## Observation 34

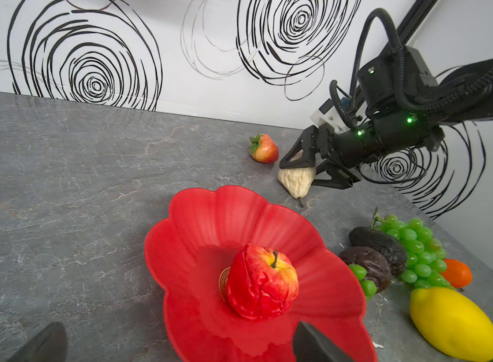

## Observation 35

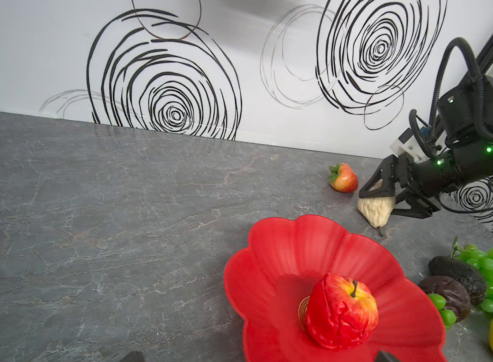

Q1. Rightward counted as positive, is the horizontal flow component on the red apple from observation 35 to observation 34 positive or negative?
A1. Negative

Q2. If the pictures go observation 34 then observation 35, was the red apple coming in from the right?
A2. No

